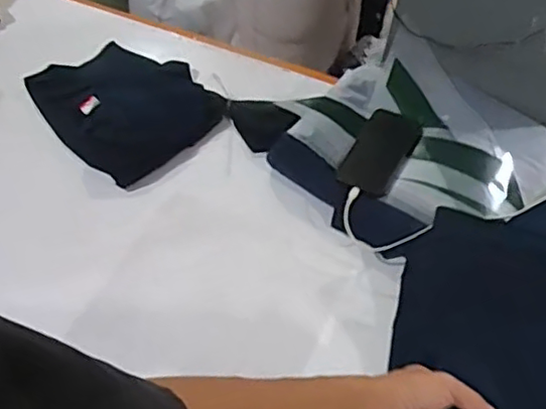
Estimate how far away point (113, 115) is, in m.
1.067
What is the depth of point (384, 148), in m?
0.966
